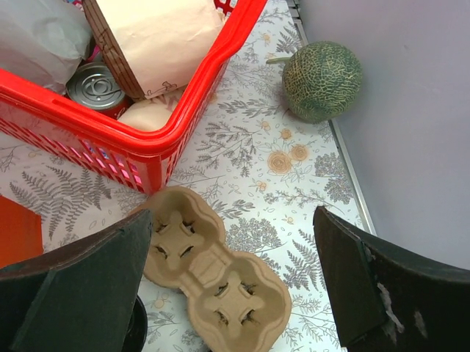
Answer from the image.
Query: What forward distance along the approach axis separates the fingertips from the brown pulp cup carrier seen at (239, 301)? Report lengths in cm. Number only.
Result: 3.2
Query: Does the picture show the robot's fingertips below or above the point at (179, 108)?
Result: below
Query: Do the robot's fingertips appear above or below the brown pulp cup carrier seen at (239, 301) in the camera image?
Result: above
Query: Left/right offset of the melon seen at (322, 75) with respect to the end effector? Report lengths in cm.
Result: right 12.1
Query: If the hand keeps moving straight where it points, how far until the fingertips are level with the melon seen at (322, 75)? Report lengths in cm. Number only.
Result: 28.8
